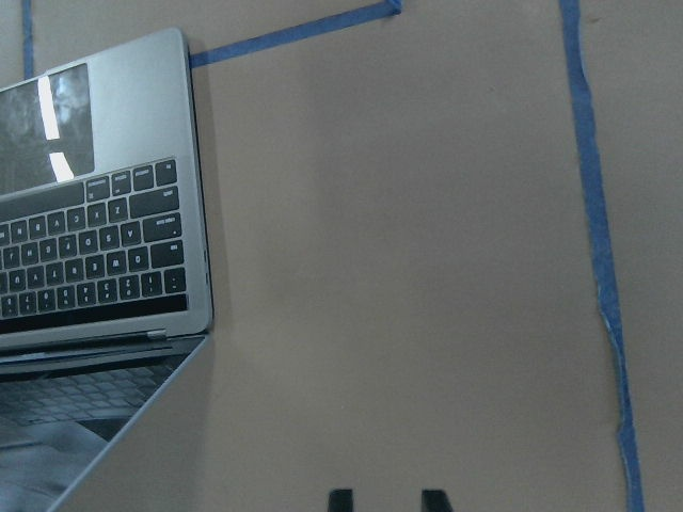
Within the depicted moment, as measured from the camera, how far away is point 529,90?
0.897ft

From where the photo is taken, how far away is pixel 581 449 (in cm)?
25.4

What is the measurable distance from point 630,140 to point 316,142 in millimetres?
176

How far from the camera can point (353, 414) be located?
0.294 m

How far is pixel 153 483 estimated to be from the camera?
0.336m

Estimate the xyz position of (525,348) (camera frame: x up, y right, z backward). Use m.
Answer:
(-0.051, 0.098, -0.266)

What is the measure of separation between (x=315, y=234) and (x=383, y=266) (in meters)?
0.048

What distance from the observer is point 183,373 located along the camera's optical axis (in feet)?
1.094

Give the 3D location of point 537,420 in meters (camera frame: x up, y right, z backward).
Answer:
(-0.088, 0.103, -0.262)

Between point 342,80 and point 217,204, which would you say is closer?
point 342,80

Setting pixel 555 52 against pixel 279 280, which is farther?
pixel 279 280

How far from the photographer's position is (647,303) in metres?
0.249

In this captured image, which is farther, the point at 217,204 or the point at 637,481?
the point at 217,204

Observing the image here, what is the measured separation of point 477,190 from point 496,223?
22 millimetres

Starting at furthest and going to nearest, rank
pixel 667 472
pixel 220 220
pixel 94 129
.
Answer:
pixel 94 129, pixel 220 220, pixel 667 472

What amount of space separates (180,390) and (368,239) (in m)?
0.165

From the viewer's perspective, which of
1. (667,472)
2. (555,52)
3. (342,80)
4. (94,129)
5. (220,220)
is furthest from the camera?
(94,129)

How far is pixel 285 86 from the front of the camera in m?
0.322

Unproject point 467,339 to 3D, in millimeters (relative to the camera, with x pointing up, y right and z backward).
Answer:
(-48, 70, -276)

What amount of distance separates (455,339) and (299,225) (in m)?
0.118

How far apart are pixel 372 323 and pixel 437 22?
0.183 meters

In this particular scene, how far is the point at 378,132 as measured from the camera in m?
0.300

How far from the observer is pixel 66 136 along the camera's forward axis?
1.211 feet
